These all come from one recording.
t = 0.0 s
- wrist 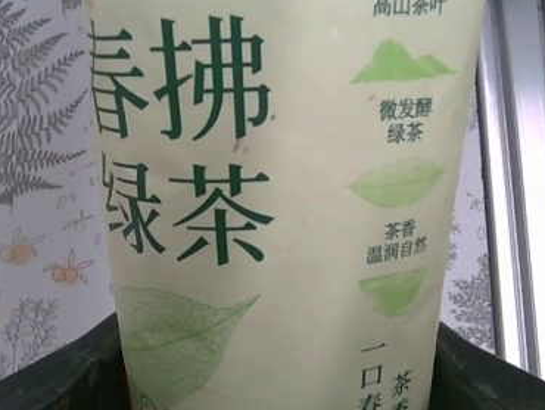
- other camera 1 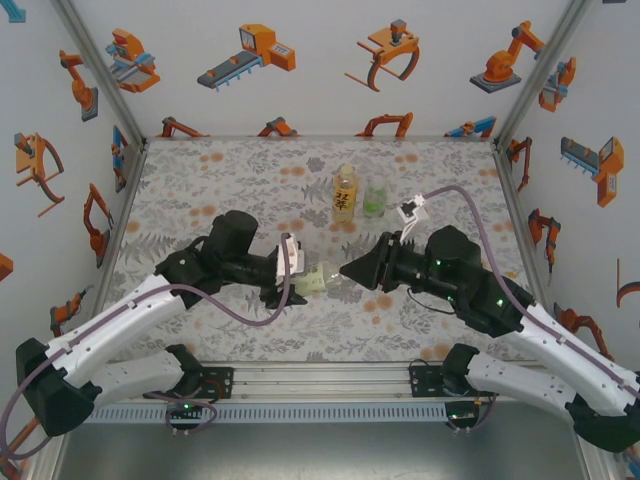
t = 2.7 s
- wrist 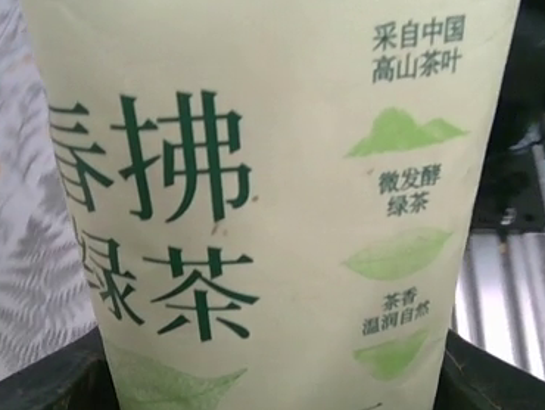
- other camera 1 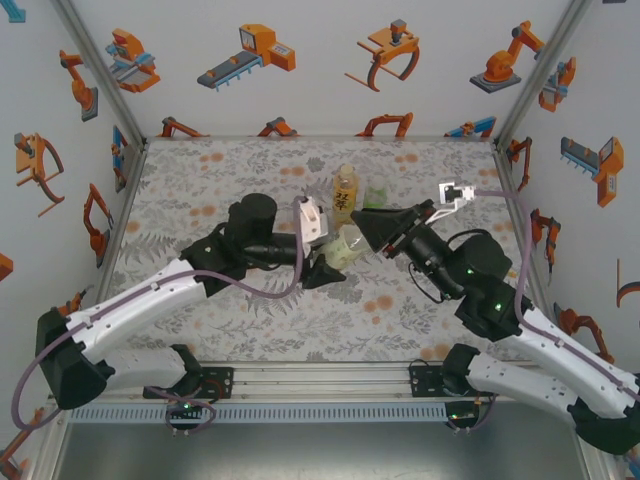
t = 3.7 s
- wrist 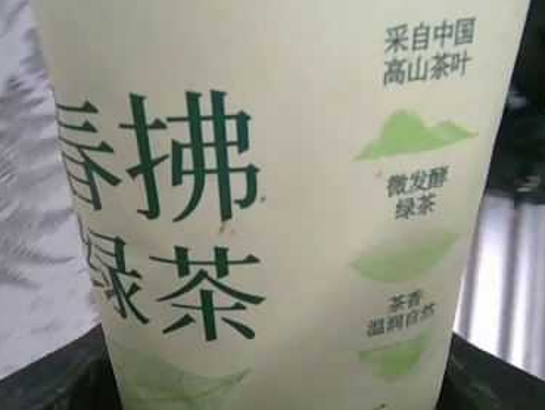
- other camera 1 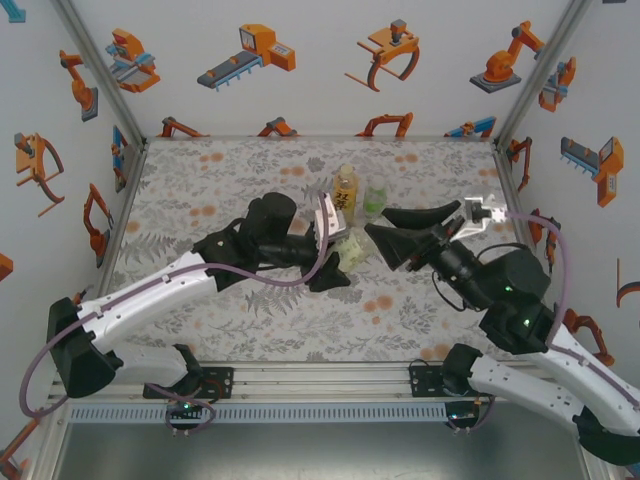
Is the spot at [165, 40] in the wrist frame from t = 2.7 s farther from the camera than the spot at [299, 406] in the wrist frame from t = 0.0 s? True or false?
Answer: False.
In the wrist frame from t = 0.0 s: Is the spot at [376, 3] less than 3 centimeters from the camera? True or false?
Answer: False.
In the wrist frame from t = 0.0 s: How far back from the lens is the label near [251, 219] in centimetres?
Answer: Around 7.4 centimeters.
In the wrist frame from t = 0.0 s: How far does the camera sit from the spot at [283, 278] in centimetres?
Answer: Around 7.6 centimeters.
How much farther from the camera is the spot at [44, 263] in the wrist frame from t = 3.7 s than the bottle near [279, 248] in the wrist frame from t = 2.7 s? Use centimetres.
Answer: 31.4 centimeters.
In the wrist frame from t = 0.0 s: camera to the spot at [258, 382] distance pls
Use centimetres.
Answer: Around 8.1 centimeters.
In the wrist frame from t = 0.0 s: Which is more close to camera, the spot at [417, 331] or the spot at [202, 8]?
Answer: The spot at [202, 8].
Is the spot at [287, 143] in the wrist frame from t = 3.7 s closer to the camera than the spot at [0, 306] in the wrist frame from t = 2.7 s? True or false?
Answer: True.
